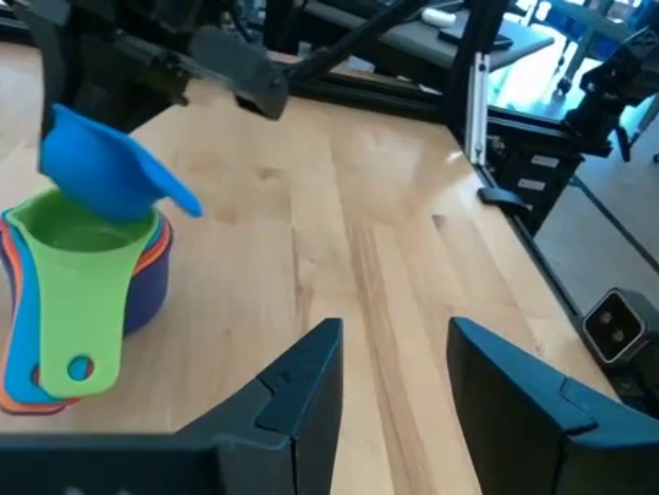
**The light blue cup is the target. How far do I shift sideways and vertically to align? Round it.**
13 centimeters to the left / 2 centimeters up

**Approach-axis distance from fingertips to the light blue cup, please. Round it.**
12 centimeters

